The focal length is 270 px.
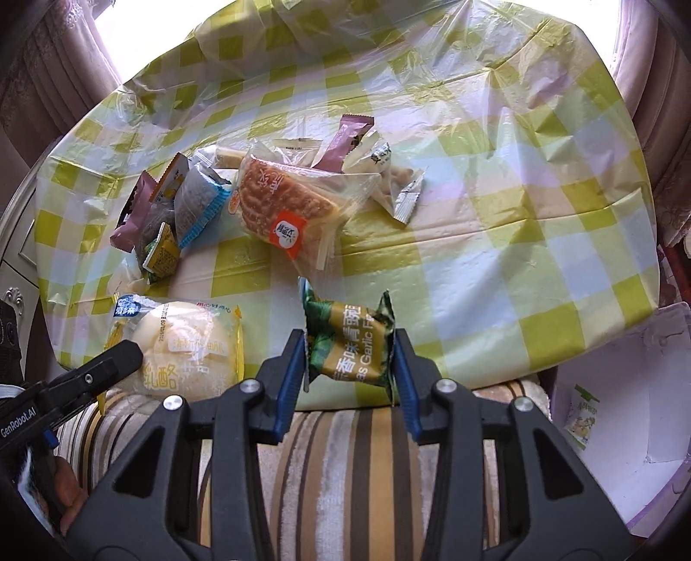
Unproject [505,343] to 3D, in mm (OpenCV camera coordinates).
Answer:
(99, 47, 143)

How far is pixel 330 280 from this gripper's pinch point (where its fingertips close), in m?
0.065

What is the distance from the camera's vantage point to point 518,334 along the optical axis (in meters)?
0.144

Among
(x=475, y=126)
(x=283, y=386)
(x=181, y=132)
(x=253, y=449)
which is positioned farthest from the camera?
(x=181, y=132)

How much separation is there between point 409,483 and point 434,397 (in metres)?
0.055

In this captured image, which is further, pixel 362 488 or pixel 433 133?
pixel 433 133

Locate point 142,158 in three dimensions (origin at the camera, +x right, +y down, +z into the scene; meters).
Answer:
(-0.395, -0.212, 0.360)

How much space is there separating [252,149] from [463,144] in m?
0.201

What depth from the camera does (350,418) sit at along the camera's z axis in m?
0.130

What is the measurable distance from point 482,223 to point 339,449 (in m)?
0.182

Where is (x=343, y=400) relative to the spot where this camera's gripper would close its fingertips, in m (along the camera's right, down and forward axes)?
(-0.005, 0.042, 0.016)

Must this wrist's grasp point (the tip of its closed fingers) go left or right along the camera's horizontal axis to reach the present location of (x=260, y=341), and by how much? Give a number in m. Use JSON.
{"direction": "left", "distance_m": 0.062}

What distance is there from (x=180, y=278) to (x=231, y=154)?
0.409 feet

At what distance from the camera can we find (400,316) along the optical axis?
16.6cm

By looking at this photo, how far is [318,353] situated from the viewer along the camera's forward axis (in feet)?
0.341

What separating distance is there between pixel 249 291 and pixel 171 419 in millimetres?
143

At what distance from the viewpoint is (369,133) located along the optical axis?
0.208 meters

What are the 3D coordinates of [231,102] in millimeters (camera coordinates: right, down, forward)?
(-225, -320, 398)

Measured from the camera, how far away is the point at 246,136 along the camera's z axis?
1.013 feet

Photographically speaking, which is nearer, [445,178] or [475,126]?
[445,178]

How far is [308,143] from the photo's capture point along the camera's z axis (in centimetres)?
22.7

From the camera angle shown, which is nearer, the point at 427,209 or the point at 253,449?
the point at 253,449

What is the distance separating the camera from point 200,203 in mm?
200

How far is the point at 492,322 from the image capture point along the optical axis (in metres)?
0.152

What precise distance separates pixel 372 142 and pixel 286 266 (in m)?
0.121

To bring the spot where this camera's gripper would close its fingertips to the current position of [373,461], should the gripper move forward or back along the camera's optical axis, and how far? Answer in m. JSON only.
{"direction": "back", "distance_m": 0.031}

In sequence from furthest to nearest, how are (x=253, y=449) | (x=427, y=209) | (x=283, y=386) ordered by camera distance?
(x=427, y=209)
(x=283, y=386)
(x=253, y=449)
